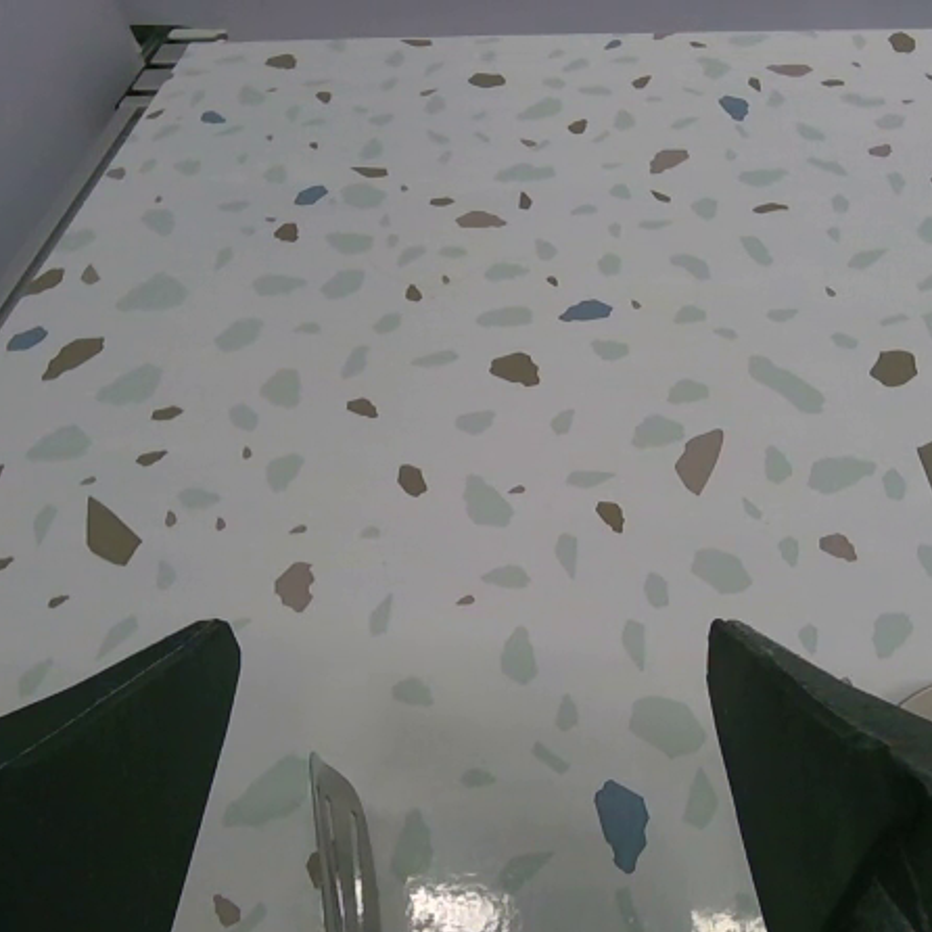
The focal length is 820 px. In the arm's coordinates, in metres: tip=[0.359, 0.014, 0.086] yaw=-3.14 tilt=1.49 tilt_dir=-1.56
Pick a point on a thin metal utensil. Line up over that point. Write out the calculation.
Thin metal utensil: pixel (350, 899)
Where the gripper would land: (508, 780)
Offset right in the picture ≈ -0.038 m
Offset up in the picture ≈ -0.027 m
Picture right, in the arm's axes = (cos(yaw), sin(yaw)) = (cos(-3.14), sin(-3.14)) = (-1.000, -0.002)
Picture up, in the arm's axes = (-sin(yaw), cos(yaw)) = (0.002, -1.000)
Move = offset right * picture right + offset up * picture up = -0.038 * (-1.000, -0.002) + (-0.027) * (0.002, -1.000) = (0.038, 0.027) m
Target = tip + move = (0.359, 0.014) + (0.038, 0.027) = (0.397, 0.041) m
Length of the move = sqrt(0.038^2 + 0.027^2) = 0.047 m
Lined up before the move (within 0.02 m)? 0.047 >= 0.02, so no
